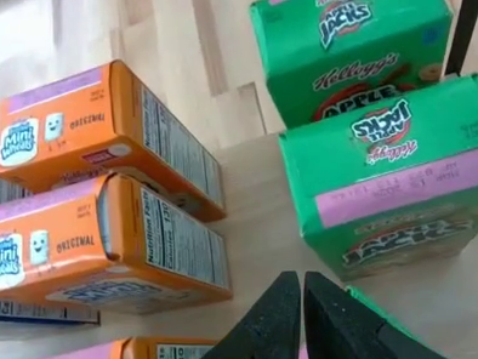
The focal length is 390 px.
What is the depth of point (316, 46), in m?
0.150
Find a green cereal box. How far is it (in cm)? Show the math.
Position in the image: (352, 50)
Opposite edges: (264, 66), (450, 22)
Apparent size = √((450 − 264)² + (66 − 22)²) = 191 px
True size ≈ 7.0 cm
Distance from the camera = focal length × true size / apparent size = 390 × 7.0 / 191 = 14.3 cm
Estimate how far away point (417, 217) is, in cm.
14.2
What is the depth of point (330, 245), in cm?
15.2
